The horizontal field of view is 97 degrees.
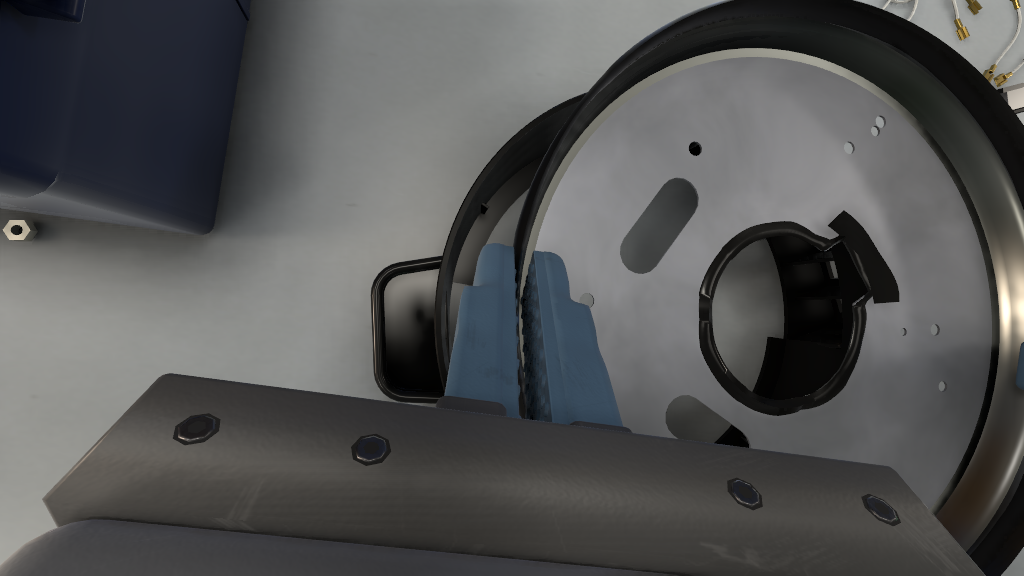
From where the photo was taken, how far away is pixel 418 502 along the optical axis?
0.172ft

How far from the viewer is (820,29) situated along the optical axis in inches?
7.15

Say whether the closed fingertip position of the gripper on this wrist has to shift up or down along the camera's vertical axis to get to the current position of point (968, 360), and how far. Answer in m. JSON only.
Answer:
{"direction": "down", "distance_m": 0.037}

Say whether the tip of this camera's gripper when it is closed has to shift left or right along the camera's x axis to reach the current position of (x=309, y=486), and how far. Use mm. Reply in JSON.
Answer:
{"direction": "left", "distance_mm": 25}

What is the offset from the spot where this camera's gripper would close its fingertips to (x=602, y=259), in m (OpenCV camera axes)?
(0.032, -0.006, 0.020)

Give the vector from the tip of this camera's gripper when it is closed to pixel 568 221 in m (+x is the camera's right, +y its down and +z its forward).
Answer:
(0.019, -0.020, 0.018)

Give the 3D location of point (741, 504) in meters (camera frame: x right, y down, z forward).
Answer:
(0.031, 0.029, 0.061)

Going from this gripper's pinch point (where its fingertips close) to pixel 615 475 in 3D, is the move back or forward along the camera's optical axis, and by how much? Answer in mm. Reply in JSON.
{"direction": "back", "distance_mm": 92}

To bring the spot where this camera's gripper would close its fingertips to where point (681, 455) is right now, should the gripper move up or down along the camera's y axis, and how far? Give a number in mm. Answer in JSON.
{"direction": "down", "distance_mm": 29}

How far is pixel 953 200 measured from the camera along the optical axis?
0.205 metres

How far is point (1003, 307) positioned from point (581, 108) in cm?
21.8

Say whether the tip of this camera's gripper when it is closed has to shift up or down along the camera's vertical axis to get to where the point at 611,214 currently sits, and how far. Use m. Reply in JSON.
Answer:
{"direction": "up", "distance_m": 0.023}

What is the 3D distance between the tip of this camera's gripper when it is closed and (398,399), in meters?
0.086

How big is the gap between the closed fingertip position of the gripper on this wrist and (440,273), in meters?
0.052

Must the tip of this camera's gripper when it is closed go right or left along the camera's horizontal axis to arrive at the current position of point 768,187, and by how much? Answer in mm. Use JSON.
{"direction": "right", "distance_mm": 103}

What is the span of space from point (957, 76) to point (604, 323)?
175mm

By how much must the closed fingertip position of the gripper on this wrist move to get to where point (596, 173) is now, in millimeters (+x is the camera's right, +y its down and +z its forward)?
(30, -39, 21)

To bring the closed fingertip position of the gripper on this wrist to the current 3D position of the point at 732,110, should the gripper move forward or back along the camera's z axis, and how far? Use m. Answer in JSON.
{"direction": "forward", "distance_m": 0.033}

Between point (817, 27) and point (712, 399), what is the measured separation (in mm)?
153

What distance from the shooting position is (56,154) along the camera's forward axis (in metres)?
0.116
